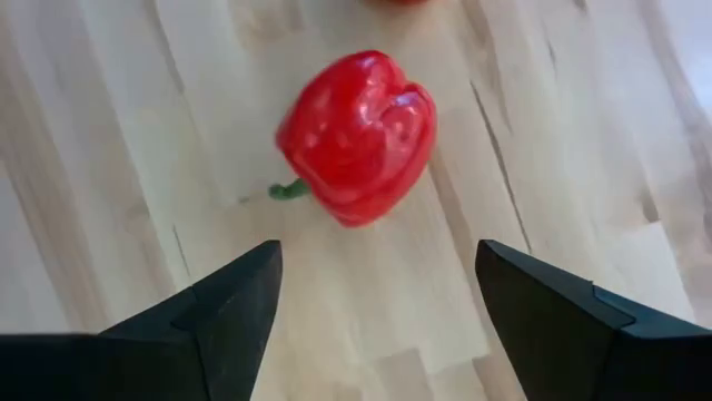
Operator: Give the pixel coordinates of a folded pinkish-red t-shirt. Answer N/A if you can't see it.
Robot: N/A
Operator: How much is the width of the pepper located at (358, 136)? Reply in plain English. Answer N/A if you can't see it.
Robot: Probably around 7.1 centimeters.
